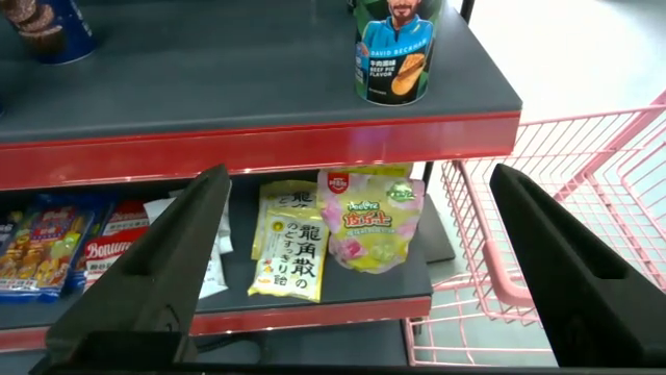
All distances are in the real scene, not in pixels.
Question: need distance the spot at (432, 260) to the spot at (616, 298)
Round it.
Answer: 122 centimetres.

Question: For the spot at (85, 350) and the spot at (324, 132), whose distance to the camera is larger?
Answer: The spot at (324, 132).

Question: Give me the depth of the spot at (616, 298). Round it.
Answer: 7 centimetres.

Question: How much extra distance from the camera does the spot at (432, 260) have compared with the spot at (214, 282)? Round it.
Answer: 59 centimetres.

Question: What depth does the camera see the spot at (412, 214) at? Round it.
Answer: 56 centimetres.

